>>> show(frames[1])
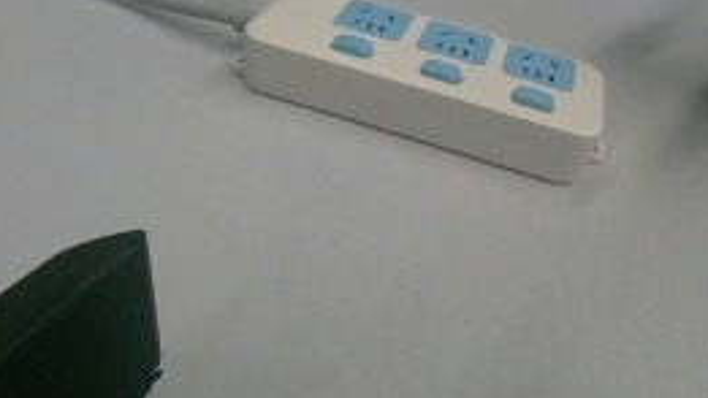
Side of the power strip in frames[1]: right.
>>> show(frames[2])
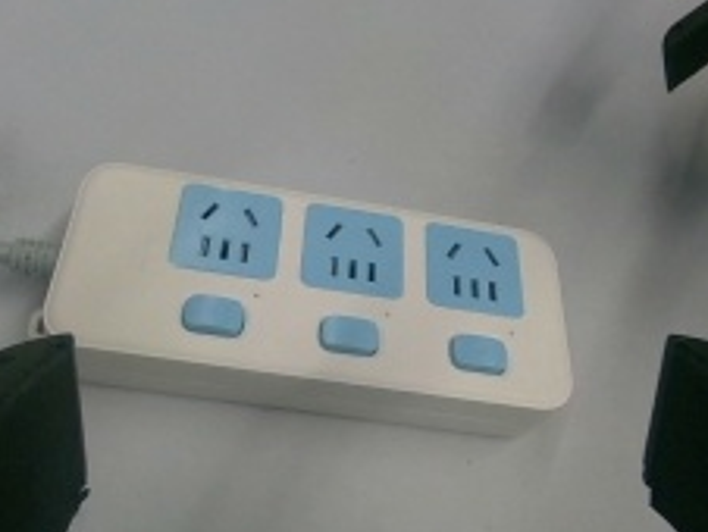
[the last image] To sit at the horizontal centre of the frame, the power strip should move right.
